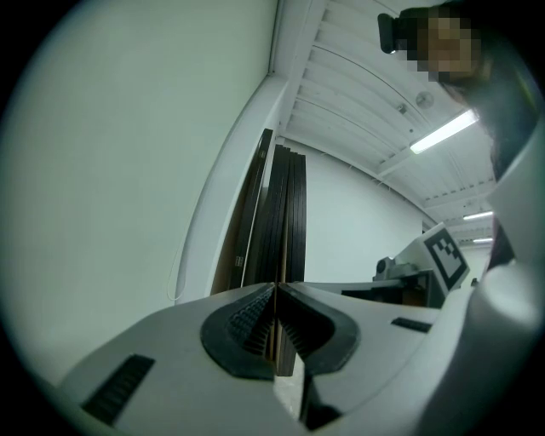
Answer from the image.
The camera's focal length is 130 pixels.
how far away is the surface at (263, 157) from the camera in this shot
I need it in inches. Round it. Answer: 31 inches
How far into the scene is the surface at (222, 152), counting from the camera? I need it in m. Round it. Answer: 0.70 metres
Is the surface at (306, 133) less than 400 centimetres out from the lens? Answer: Yes
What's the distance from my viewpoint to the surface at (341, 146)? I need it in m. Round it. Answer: 1.89 metres
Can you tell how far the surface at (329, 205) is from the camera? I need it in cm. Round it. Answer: 195 centimetres
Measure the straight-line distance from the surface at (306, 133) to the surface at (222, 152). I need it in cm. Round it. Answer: 175 centimetres
